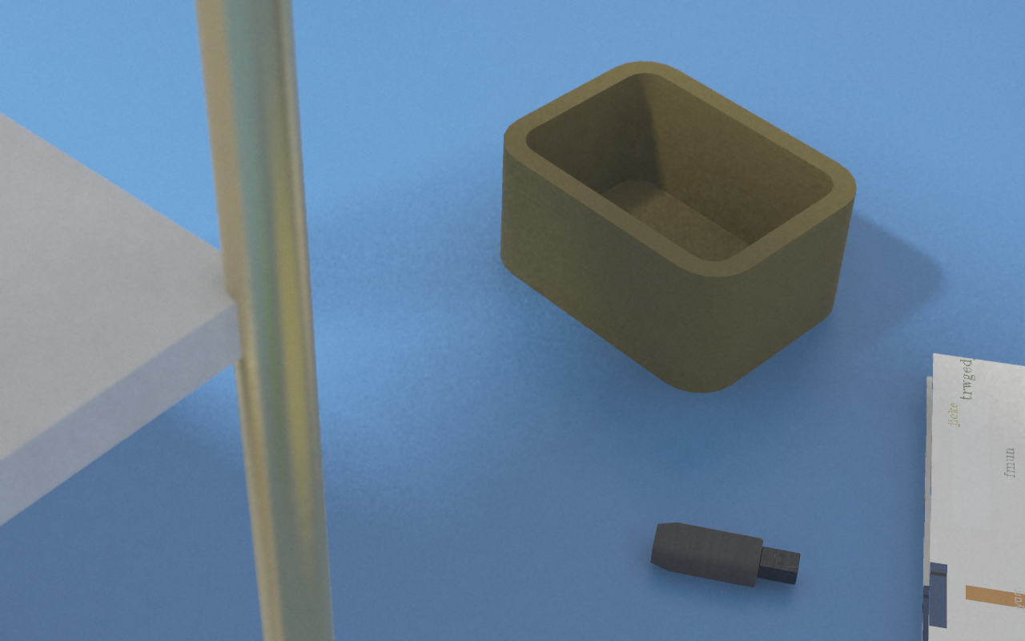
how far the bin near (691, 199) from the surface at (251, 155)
About 0.43 m
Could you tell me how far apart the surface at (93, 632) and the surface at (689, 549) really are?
About 0.18 m
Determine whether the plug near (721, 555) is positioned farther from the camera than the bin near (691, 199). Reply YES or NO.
NO
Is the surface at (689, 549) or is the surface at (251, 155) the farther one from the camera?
The surface at (689, 549)
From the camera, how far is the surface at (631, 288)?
About 0.61 m
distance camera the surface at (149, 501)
About 0.58 m
